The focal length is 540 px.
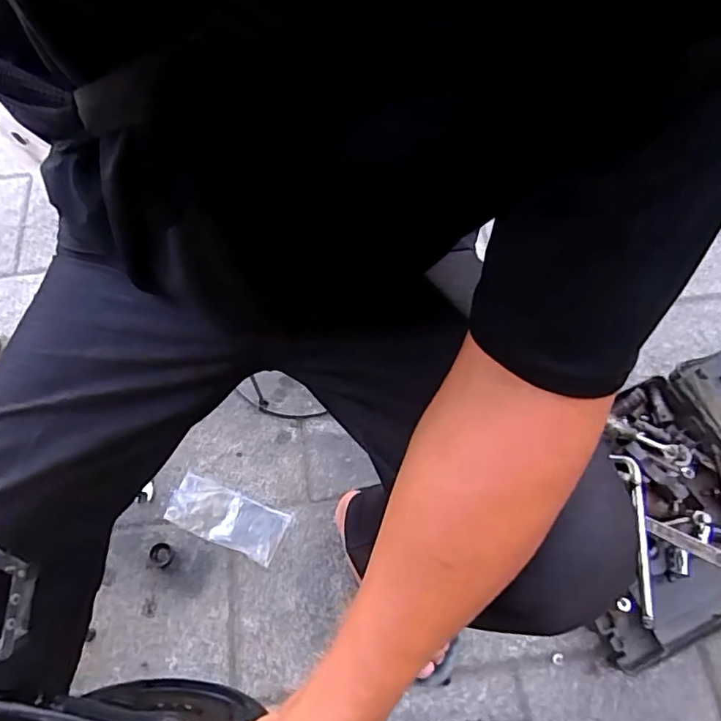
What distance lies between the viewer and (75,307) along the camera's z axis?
1.633 ft

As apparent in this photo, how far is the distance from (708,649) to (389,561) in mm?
655

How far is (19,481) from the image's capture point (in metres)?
0.46

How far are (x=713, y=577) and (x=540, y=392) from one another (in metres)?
0.66

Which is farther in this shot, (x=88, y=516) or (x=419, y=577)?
(x=88, y=516)

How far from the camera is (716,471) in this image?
774 mm

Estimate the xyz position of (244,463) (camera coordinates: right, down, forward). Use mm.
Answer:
(-182, 163, 850)

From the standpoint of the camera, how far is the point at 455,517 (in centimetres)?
29.1

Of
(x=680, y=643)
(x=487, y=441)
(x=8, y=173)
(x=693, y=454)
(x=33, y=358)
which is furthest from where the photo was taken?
(x=8, y=173)

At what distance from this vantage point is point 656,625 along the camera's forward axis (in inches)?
27.79

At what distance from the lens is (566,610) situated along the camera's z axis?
0.33 meters

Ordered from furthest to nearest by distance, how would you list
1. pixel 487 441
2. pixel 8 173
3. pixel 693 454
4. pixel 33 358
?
pixel 8 173, pixel 693 454, pixel 33 358, pixel 487 441

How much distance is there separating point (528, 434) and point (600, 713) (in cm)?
63.3

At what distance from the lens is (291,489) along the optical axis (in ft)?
2.73

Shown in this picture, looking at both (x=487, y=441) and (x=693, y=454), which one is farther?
(x=693, y=454)

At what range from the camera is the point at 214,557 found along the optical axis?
2.592 ft

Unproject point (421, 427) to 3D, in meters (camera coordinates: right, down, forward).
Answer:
(0.038, 0.041, 0.331)

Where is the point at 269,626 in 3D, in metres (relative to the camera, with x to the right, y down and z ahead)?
(-0.126, 0.370, 0.749)

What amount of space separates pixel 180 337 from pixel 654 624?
0.69m

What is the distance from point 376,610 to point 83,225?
1.229 feet

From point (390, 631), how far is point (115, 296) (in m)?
0.37

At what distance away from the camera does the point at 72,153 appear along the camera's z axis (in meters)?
0.43

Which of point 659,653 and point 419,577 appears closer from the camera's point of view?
point 419,577
